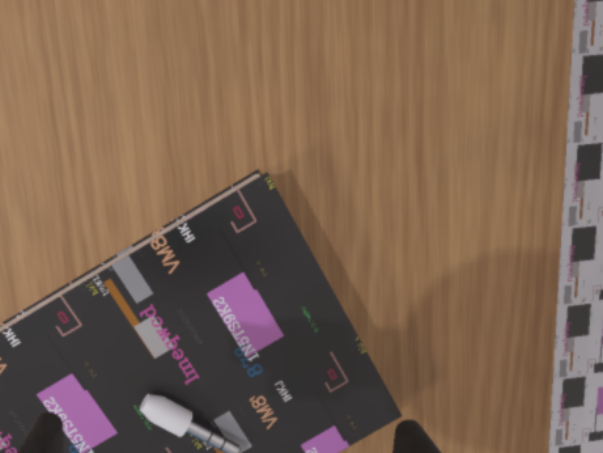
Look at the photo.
camera to point (123, 163) distance pls -> 0.24 m.
Please tell me the depth of the book near (169, 334) as seen from the camera. -> 0.24 m.
What depth would a depth sensor at the camera report for point (279, 26)? -> 0.25 m.
What distance is point (200, 125) from the camera at? -> 0.25 m.
What depth would a depth sensor at the camera report for the plug near (183, 422)? -> 0.23 m.
Using depth, how far is the book near (169, 334) from the plug near (183, 422)? -> 0.04 m.
